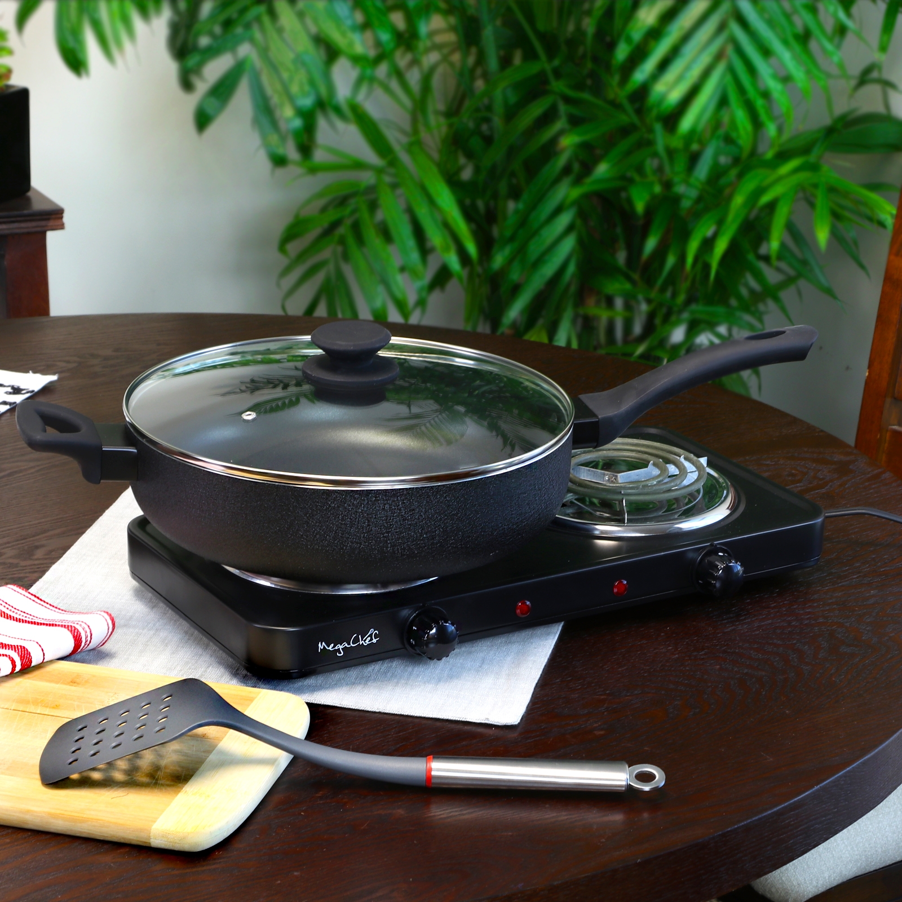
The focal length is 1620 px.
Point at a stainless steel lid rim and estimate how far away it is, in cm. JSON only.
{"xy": [349, 482], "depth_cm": 98.2}
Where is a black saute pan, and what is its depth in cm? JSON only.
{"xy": [363, 450], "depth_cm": 101.7}
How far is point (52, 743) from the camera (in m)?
0.948
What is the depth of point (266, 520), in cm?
99.4
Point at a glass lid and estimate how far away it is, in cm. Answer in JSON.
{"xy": [348, 410], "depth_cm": 105.8}
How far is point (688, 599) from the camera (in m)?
1.183
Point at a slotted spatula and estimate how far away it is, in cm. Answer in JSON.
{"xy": [216, 711], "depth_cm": 95.2}
